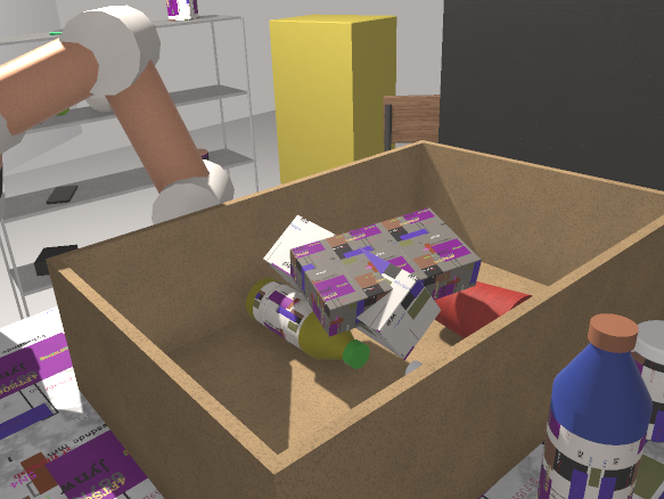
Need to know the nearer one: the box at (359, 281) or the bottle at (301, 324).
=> The box
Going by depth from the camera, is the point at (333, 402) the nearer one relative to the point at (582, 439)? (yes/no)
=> No
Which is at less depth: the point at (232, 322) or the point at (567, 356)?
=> The point at (567, 356)
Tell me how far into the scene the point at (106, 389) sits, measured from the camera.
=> 0.589 metres
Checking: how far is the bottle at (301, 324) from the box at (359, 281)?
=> 0.129 metres
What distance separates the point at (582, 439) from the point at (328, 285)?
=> 0.262 metres
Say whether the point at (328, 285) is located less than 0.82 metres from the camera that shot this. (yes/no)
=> Yes
